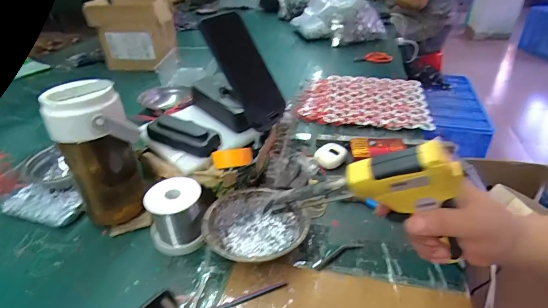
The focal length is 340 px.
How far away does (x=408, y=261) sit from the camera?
403 millimetres

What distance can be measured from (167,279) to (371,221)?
0.272 meters

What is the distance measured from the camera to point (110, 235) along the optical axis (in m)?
0.451

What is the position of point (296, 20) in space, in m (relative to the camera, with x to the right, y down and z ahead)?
(0.087, -0.522, 1.316)

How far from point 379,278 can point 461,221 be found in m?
0.128

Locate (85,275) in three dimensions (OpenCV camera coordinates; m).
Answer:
(-0.225, 0.145, 0.403)

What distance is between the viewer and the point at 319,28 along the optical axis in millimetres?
1254

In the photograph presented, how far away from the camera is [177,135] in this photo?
1.592 feet

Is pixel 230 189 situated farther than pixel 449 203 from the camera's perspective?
Yes

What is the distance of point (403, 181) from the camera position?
0.934 ft

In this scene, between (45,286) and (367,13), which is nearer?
(45,286)

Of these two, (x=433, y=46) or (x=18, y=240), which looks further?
(x=433, y=46)

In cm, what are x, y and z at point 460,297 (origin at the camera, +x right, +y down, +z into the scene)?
(20.0, 15.4, 36.2)

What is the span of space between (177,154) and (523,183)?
109.3cm

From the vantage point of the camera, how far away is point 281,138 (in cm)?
56.5

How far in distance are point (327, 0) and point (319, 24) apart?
10.0 cm

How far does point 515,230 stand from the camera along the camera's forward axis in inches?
12.45

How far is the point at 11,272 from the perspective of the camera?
0.406 m

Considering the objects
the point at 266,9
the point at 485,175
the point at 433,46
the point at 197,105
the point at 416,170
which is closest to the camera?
the point at 416,170

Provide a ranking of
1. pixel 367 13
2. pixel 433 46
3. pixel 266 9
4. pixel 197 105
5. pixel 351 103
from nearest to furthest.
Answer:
pixel 197 105, pixel 351 103, pixel 367 13, pixel 266 9, pixel 433 46

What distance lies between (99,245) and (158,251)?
0.083m

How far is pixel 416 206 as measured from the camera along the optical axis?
30.4 centimetres

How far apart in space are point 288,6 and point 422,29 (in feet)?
2.916
